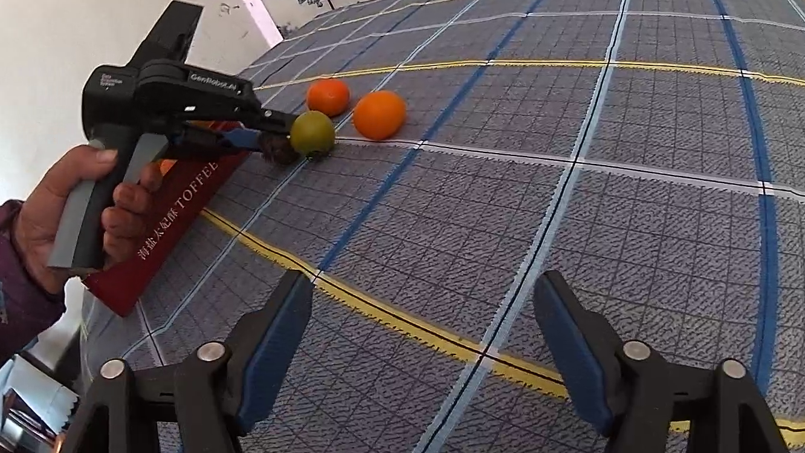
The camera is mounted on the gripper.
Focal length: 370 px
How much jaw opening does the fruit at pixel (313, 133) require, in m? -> approx. 0.035 m
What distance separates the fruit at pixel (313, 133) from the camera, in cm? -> approx. 27.1 cm
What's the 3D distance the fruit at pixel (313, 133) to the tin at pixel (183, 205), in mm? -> approx. 155 mm
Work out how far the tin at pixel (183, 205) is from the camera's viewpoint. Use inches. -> approx. 11.7 in
